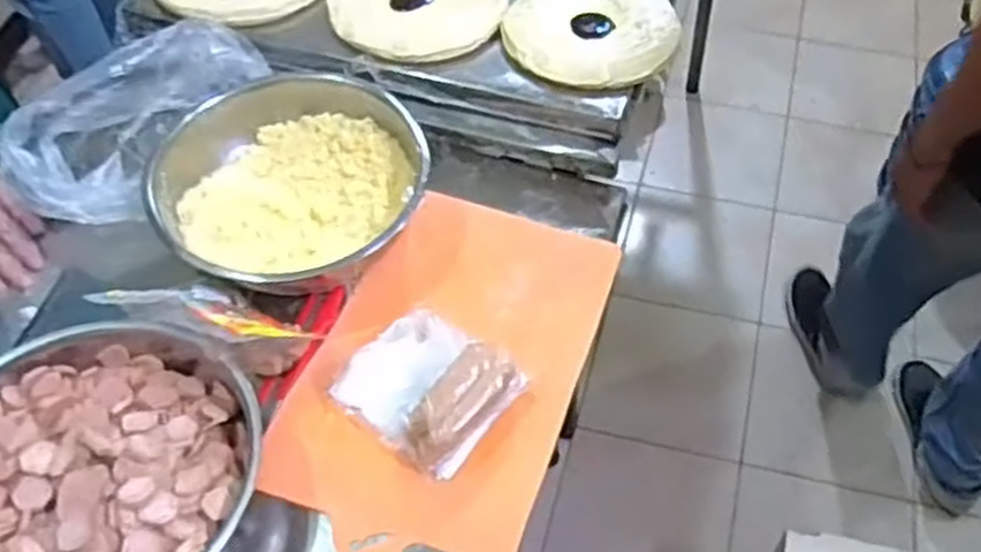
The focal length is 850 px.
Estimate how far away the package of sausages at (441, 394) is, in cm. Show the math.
Endpoints: (357, 349), (475, 446)
Physical size ≈ 13.4 cm
Size in pixels = √((475 − 357)² + (446 − 349)²) = 153 px
Distance = focal length × physical size / size in pixels = 850 × 13.4 / 153 = 74.4 cm
